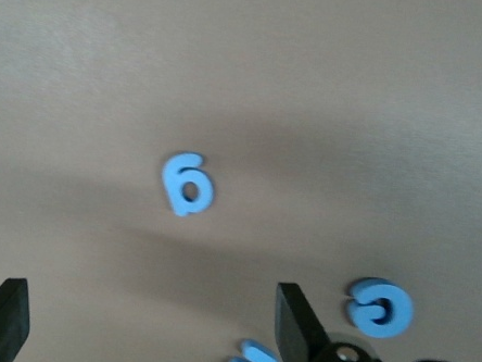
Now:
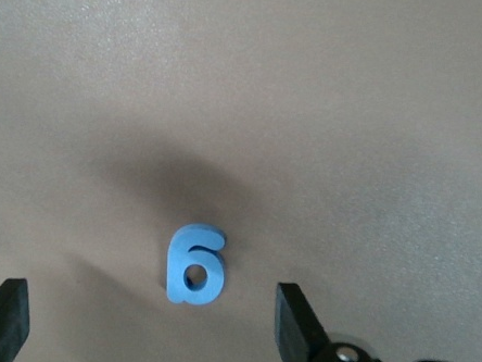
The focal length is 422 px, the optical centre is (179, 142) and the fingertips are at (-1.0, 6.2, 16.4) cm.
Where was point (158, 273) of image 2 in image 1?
[159, 196]
